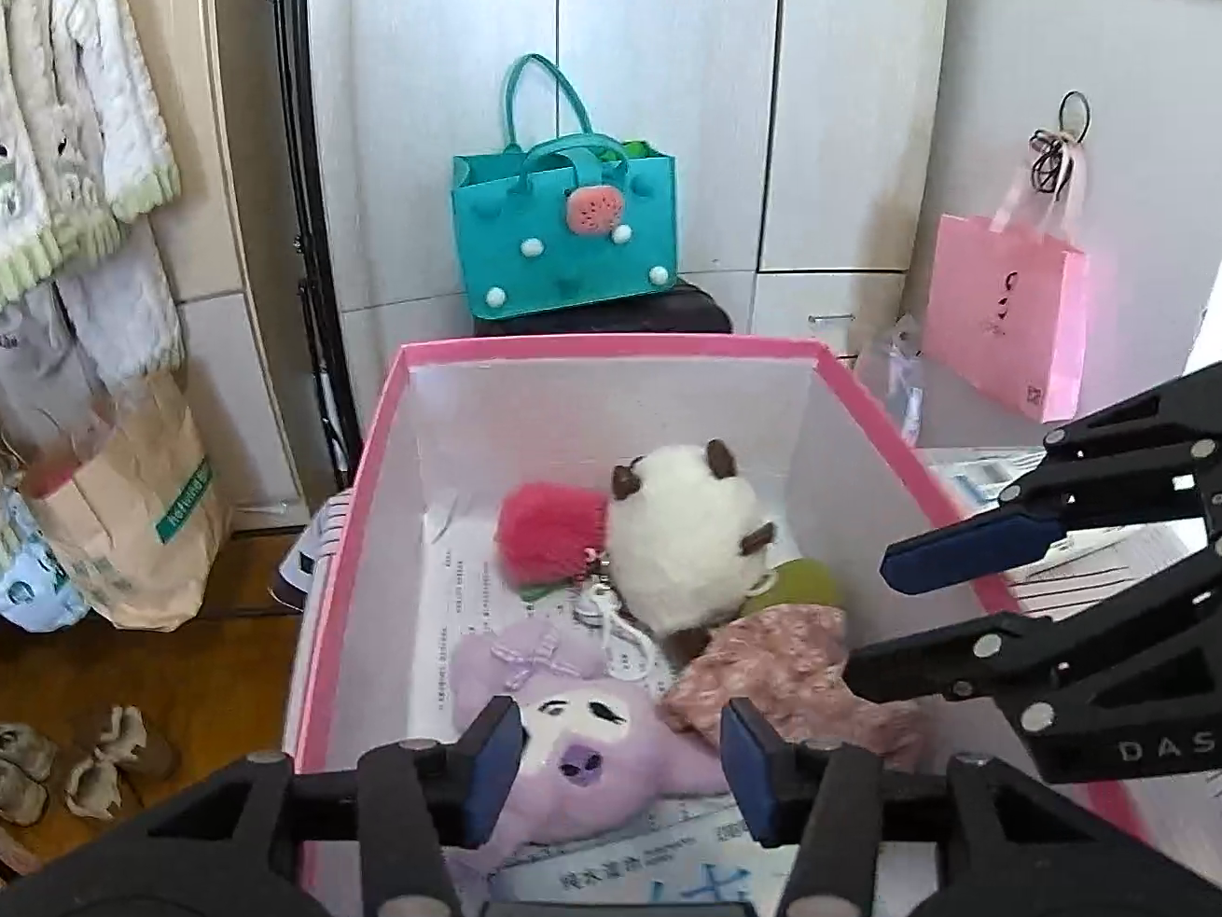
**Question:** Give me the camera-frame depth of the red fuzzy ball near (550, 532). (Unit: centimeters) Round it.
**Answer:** 32 centimeters

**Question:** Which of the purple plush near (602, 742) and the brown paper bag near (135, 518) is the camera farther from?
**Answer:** the brown paper bag

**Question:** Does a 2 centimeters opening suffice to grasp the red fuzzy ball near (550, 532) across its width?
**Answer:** no

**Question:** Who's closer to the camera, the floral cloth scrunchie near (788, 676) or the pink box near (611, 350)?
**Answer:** the floral cloth scrunchie

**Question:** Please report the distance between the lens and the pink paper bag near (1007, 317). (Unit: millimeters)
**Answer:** 895 millimeters

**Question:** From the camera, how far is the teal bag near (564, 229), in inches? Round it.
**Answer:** 32 inches

